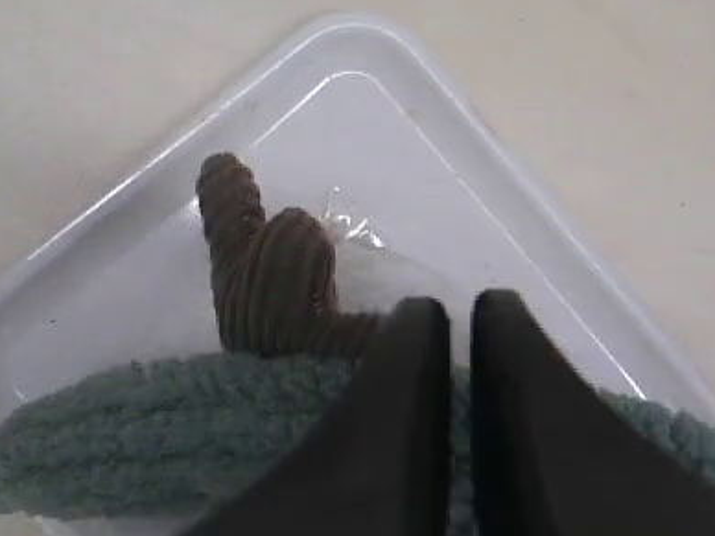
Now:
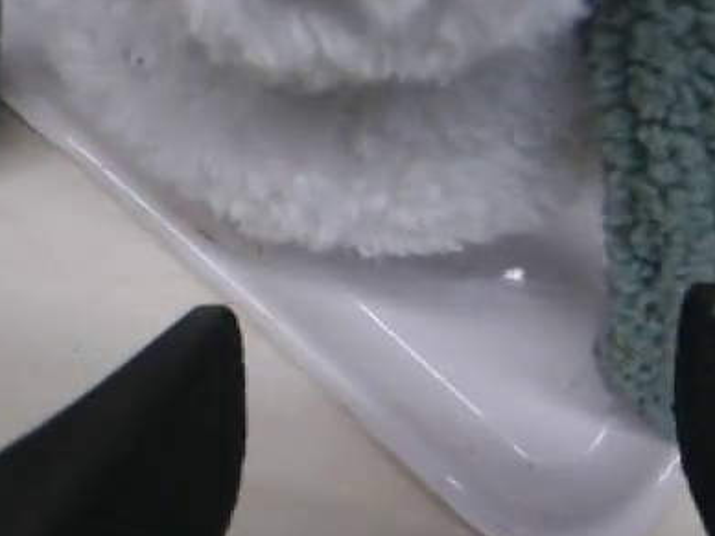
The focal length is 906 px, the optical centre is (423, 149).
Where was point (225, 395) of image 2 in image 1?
on the gripper
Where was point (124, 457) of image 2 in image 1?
on the gripper
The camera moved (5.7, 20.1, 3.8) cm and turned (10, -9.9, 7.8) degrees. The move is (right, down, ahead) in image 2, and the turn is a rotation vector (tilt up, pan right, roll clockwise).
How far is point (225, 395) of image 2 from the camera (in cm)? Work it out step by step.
Same point in image 1: it moves with the camera, so can't triangulate
Depth by eye ≈ 10.9 cm
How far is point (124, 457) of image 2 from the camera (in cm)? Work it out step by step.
Same point in image 1: it moves with the camera, so can't triangulate
Depth by eye ≈ 8.0 cm
